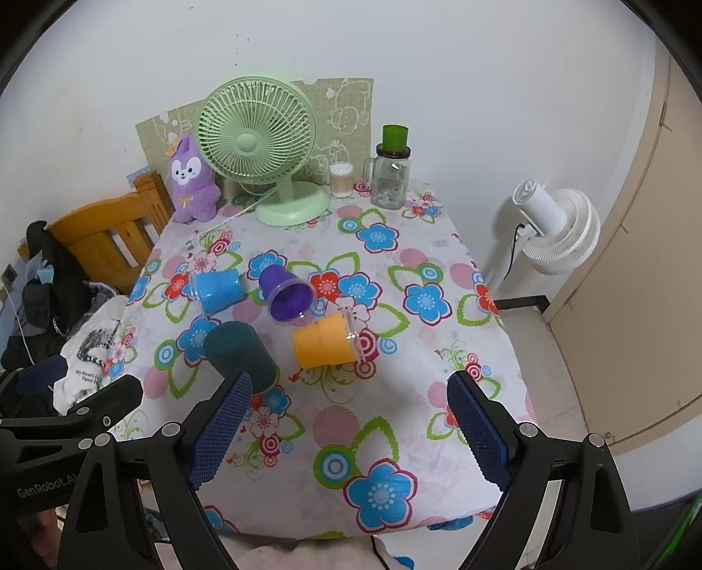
The front-to-back separation from the spot at pixel (268, 395) back to the spot at pixel (544, 330) is 88 centimeters.
In camera coordinates, the spot at pixel (412, 488) has a depth of 26 centimeters.
The distance of the spot at pixel (421, 131) from the spot at pixel (209, 151) is about 49 centimeters.
The actual distance between the spot at pixel (433, 296) and the spot at pixel (412, 488) is close to 30 centimeters.
